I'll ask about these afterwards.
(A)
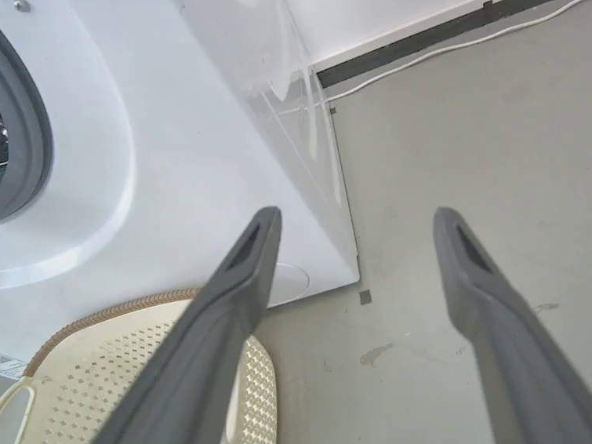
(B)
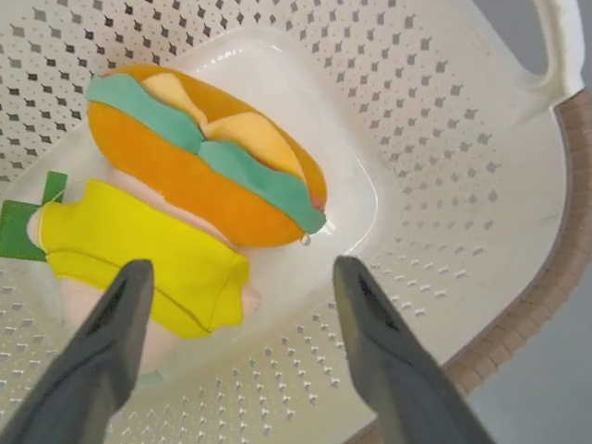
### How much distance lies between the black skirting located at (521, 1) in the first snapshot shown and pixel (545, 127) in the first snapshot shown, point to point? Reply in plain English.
Straight-line distance, the black skirting located at (521, 1) in the first snapshot shown to pixel (545, 127) in the first snapshot shown: 13.9 in.

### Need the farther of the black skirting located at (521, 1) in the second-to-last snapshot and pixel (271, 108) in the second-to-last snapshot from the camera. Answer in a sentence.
As for the black skirting located at (521, 1) in the second-to-last snapshot and pixel (271, 108) in the second-to-last snapshot, the farther away is the black skirting located at (521, 1) in the second-to-last snapshot.

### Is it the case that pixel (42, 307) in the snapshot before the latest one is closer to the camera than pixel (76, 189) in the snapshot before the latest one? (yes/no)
No

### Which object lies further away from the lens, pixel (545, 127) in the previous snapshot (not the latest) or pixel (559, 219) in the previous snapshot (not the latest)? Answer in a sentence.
For pixel (545, 127) in the previous snapshot (not the latest) versus pixel (559, 219) in the previous snapshot (not the latest), the deeper object is pixel (545, 127) in the previous snapshot (not the latest).

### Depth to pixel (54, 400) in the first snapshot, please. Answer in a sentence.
Pixel (54, 400) in the first snapshot has a depth from the camera of 20.9 in.

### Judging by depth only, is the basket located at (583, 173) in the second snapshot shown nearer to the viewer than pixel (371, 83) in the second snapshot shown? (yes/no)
Yes

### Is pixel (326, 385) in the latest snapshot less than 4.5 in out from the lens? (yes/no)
No

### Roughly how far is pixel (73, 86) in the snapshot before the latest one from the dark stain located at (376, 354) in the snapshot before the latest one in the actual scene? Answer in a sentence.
As the crow flies, pixel (73, 86) in the snapshot before the latest one to the dark stain located at (376, 354) in the snapshot before the latest one is 17.0 in.

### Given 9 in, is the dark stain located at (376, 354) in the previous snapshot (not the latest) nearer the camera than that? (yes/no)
No

